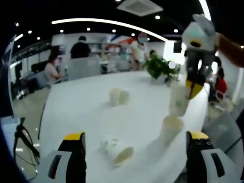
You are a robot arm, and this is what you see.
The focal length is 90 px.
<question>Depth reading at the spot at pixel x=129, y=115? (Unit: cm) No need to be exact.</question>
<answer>42 cm</answer>
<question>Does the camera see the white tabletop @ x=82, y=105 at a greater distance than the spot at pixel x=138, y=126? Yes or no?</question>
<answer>yes</answer>
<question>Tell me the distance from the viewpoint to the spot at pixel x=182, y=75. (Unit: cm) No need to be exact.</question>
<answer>159 cm</answer>
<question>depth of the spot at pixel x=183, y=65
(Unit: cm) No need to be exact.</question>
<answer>434 cm</answer>
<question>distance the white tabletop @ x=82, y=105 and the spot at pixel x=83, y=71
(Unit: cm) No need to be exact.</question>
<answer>73 cm</answer>
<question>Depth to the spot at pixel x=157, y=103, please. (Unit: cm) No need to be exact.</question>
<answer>53 cm</answer>
